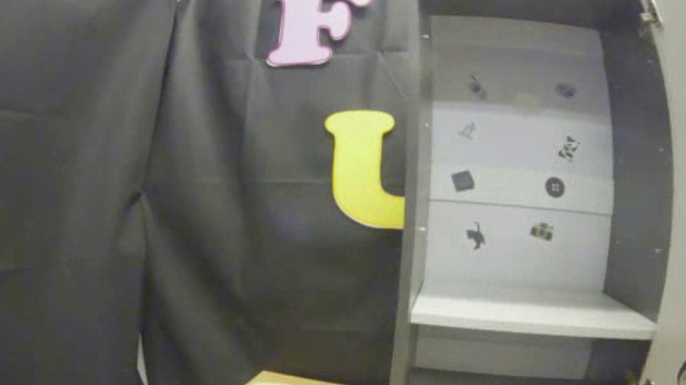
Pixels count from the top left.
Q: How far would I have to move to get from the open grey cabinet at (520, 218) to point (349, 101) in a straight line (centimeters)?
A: 56.0 cm
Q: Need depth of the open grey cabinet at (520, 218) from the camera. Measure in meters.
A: 0.756 m
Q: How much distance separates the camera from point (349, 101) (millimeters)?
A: 1078 mm
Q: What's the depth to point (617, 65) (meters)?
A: 0.663 m
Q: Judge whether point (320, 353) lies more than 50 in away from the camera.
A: no
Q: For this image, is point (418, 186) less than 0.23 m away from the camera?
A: no
